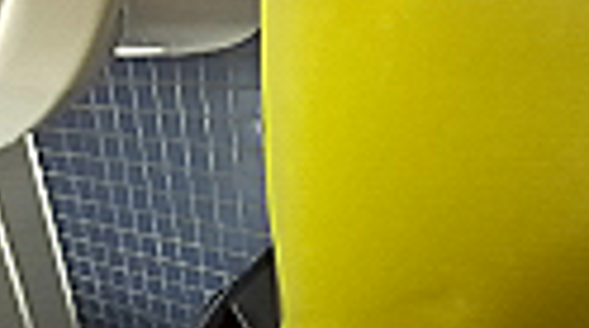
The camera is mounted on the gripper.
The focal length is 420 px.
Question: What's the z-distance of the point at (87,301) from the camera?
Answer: 1.040 m

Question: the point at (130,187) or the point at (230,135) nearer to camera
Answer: the point at (230,135)

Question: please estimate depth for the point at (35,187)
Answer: 0.982 m

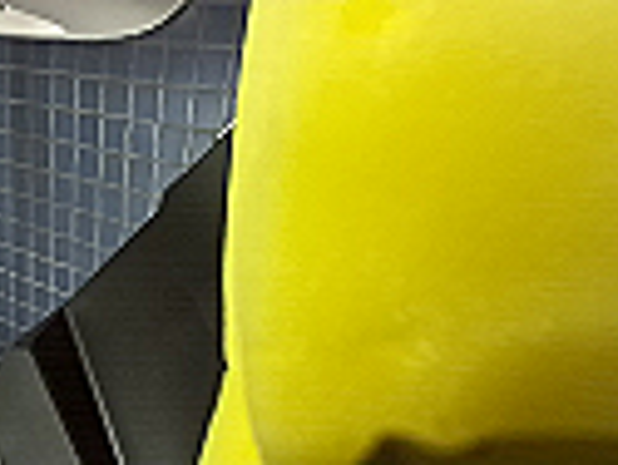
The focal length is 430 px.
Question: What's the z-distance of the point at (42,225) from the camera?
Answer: 0.687 m

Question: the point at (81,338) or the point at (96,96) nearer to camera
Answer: the point at (81,338)

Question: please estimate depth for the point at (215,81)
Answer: 0.537 m

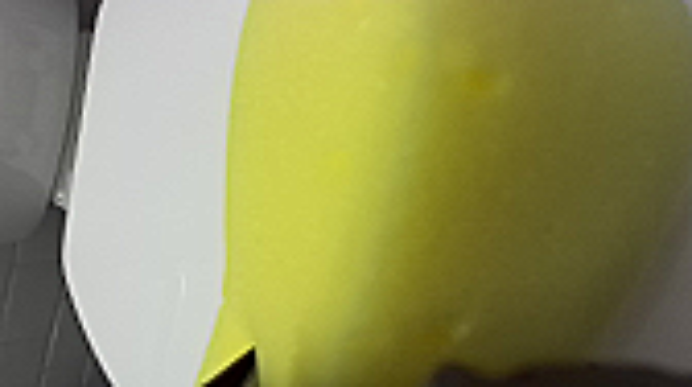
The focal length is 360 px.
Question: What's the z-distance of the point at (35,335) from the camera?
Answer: 0.663 m

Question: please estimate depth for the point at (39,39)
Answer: 0.317 m

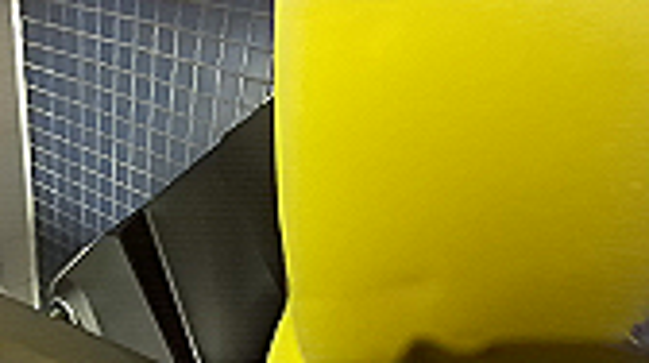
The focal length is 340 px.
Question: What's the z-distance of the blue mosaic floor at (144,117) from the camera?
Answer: 0.703 m

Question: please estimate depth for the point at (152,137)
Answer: 0.710 m

